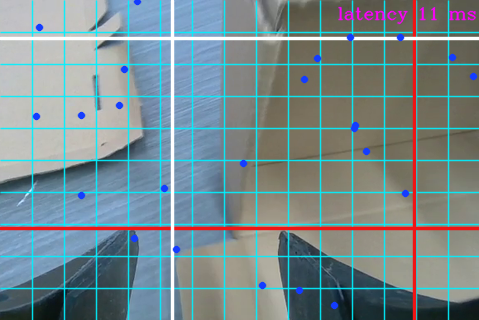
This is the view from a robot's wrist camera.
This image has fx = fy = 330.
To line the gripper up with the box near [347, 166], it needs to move 11.6 cm right.
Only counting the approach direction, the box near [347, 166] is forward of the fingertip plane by 11.5 cm.
